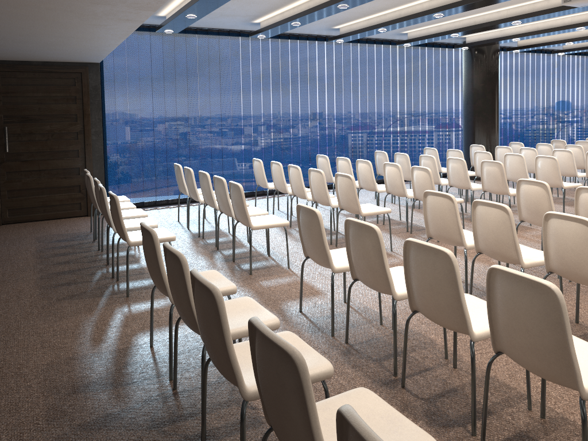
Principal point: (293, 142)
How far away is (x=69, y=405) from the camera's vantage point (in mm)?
2751

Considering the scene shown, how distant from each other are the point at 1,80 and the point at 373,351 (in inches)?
269

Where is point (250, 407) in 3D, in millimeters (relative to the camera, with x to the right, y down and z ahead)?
(-235, 1416, 2688)

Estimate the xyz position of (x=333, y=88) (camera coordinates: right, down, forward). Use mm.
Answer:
(823, -1115, 10377)

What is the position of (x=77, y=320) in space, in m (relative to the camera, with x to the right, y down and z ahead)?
(-1.68, 1.38, 3.90)

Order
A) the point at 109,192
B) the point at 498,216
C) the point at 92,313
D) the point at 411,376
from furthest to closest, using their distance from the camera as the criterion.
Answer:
the point at 109,192 → the point at 92,313 → the point at 498,216 → the point at 411,376

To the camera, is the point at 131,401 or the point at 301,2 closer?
the point at 131,401

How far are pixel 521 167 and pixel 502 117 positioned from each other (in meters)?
5.58

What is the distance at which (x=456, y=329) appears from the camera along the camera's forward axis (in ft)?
8.27

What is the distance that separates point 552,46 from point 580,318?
8.57m

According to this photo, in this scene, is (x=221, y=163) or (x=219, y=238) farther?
(x=221, y=163)

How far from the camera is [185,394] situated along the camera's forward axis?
283 centimetres

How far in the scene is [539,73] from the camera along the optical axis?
43.3 feet

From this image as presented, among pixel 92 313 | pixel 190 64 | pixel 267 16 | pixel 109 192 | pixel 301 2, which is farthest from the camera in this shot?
pixel 190 64

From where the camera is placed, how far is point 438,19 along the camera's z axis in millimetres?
8721

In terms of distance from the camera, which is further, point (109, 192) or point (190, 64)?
point (190, 64)

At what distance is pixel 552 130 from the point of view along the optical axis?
44.3ft

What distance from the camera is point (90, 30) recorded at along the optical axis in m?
5.10

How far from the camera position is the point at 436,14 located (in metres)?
7.01

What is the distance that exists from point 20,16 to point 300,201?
5724mm

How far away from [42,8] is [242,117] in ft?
18.0

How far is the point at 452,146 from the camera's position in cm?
1191

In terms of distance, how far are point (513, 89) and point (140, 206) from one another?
967 cm
